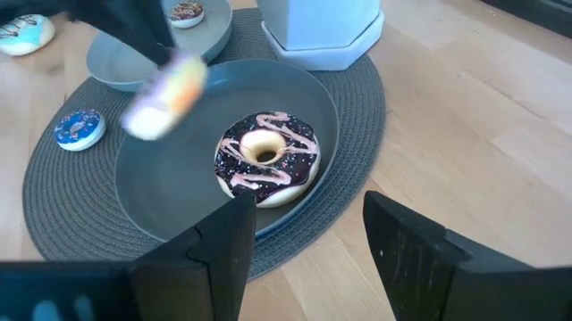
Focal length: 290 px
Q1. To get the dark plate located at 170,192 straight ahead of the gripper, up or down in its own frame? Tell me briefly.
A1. Move the gripper down.

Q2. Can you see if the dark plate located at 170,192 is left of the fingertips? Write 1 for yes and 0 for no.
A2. 1

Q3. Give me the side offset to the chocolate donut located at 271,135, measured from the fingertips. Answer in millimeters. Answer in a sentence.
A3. The left-right offset of the chocolate donut located at 271,135 with respect to the end effector is 23 mm to the left.

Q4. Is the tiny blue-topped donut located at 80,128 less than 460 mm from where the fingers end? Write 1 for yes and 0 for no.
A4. 1

